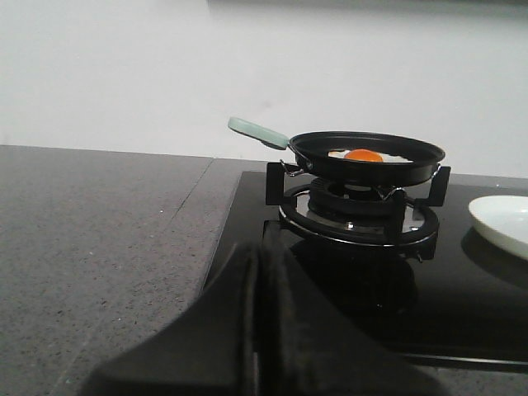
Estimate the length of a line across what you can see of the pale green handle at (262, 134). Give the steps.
True size: about 6.4 cm
Edges: (229, 121), (288, 145)
Apparent size = sqrt((288 - 229)^2 + (145 - 121)^2) = 64 px
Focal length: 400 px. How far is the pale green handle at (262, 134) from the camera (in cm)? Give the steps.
Depth = focal length * true size / apparent size = 400 * 6.4 / 64 = 40.0 cm
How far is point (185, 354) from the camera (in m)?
0.062
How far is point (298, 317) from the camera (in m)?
0.078
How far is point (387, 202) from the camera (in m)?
0.400
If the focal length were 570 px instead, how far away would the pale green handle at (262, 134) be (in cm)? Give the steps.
Depth = focal length * true size / apparent size = 570 * 6.4 / 64 = 57.0 cm
